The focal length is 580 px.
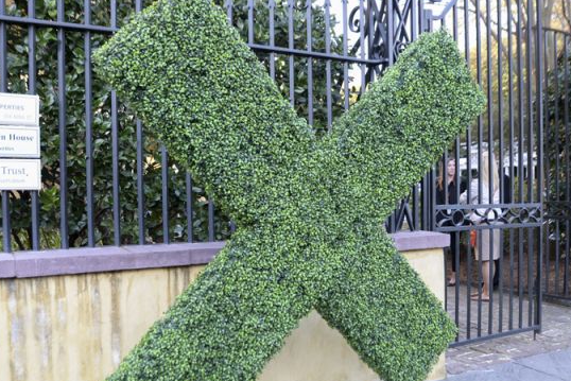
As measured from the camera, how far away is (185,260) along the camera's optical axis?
372cm

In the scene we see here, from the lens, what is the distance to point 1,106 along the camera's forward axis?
3336mm

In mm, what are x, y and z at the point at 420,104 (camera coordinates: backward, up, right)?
(-3644, 540, 854)

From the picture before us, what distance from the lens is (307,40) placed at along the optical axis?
4.30 m

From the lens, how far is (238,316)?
3065mm

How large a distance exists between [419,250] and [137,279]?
2.27 metres

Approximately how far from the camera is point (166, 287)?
145 inches

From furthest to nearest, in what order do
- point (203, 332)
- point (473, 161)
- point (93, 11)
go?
point (473, 161) → point (93, 11) → point (203, 332)

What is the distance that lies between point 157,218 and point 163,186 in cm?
50

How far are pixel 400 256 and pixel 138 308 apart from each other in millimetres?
1701

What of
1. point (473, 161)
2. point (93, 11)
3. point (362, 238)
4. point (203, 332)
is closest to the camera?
point (203, 332)

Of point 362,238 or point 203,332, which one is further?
point 362,238

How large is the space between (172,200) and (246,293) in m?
1.47

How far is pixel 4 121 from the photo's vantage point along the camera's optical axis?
3.35 m

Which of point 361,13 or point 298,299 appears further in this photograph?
point 361,13

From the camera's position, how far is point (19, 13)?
384 centimetres

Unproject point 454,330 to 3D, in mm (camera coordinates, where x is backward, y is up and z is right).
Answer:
(-3924, -972, 1175)

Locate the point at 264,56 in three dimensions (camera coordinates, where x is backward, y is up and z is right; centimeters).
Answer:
(-450, 102, -16)

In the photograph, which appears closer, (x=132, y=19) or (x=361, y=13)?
(x=132, y=19)

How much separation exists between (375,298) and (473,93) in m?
1.53

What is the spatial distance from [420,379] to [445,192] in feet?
6.56

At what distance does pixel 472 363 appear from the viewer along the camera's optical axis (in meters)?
5.16

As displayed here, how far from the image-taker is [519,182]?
581 centimetres
